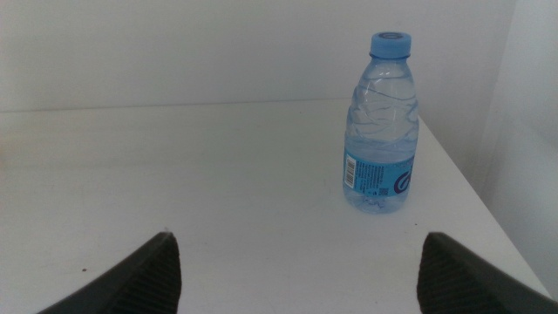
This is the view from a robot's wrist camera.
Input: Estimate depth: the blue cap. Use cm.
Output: 30.9
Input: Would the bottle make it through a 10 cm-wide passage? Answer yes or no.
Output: Yes.
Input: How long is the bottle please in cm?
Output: 17.0
